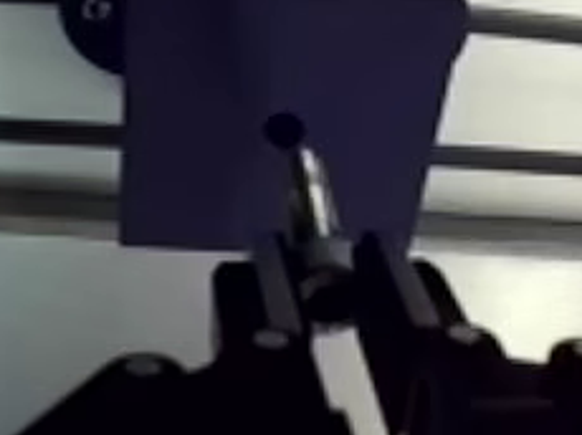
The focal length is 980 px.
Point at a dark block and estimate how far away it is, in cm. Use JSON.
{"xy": [297, 3], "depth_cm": 20.6}
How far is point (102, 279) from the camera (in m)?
0.33
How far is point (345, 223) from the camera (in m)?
0.24
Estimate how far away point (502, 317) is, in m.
0.34
